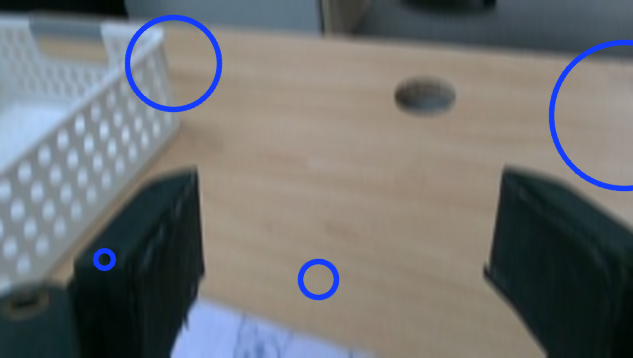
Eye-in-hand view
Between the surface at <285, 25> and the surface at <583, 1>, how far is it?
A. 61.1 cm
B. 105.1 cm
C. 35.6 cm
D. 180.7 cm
B. 105.1 cm
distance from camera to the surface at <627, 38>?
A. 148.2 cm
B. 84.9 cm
A. 148.2 cm
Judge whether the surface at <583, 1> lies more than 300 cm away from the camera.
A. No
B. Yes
A. No
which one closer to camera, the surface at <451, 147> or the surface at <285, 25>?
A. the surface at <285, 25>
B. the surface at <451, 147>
B. the surface at <451, 147>
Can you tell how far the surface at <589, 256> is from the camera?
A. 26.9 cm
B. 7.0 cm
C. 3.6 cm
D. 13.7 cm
B. 7.0 cm
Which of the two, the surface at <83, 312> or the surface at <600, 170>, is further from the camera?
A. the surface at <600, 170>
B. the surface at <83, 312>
A. the surface at <600, 170>
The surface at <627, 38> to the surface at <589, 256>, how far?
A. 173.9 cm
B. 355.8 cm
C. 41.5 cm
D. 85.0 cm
A. 173.9 cm
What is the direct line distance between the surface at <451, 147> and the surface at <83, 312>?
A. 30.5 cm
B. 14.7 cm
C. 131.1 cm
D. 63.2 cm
A. 30.5 cm
